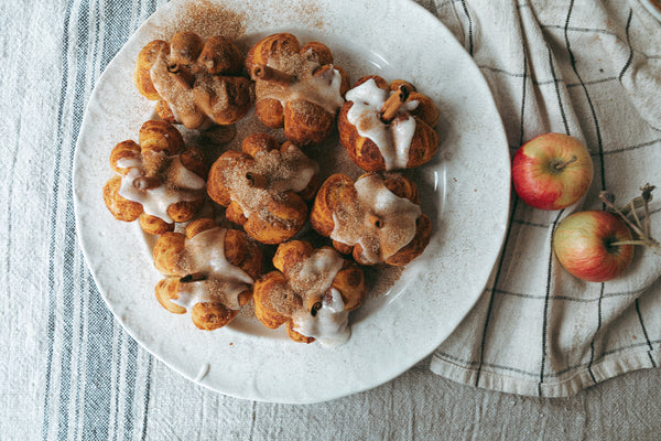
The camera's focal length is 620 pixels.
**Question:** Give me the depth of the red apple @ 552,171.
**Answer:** 17.3 in

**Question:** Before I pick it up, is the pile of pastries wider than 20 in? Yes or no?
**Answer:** no

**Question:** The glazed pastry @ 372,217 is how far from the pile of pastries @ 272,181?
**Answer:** 2.9 in

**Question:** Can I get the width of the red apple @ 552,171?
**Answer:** 2.3 in

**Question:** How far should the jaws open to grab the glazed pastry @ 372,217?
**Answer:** 3.2 in

